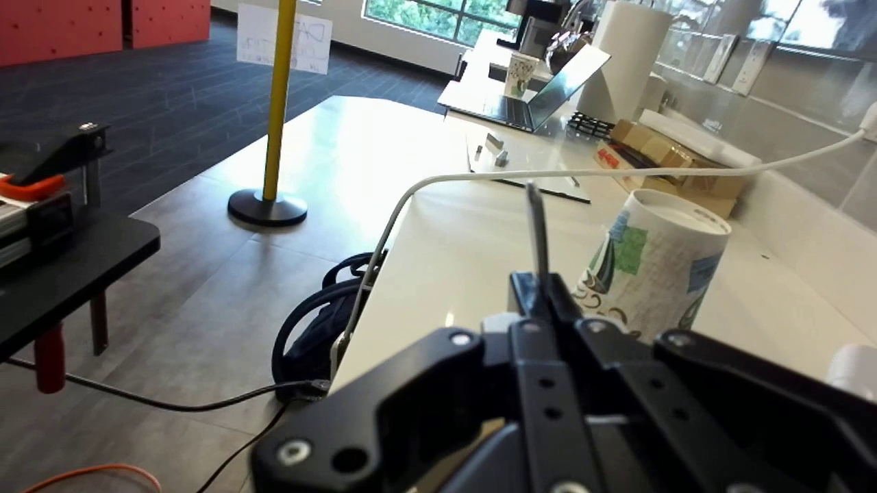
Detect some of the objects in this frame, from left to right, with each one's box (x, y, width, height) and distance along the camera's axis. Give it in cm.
- black table: [0, 207, 160, 155]; 33.6 cm
- yellow stanchion post: [228, 0, 79, 227]; 218.7 cm
- white paper sheet: [237, 3, 95, 72]; 289.7 cm
- black backpack: [271, 253, 101, 149]; 134.6 cm
- silver laptop: [438, 45, 172, 88]; 122.3 cm
- patterned paper cup: [505, 52, 34, 47]; 144.8 cm
- patterned paper cup: [573, 190, 158, 153]; 28.1 cm
- white paper towel roll: [578, 0, 94, 123]; 118.4 cm
- cardboard box: [594, 142, 143, 76]; 97.1 cm
- cardboard box: [610, 120, 138, 79]; 86.4 cm

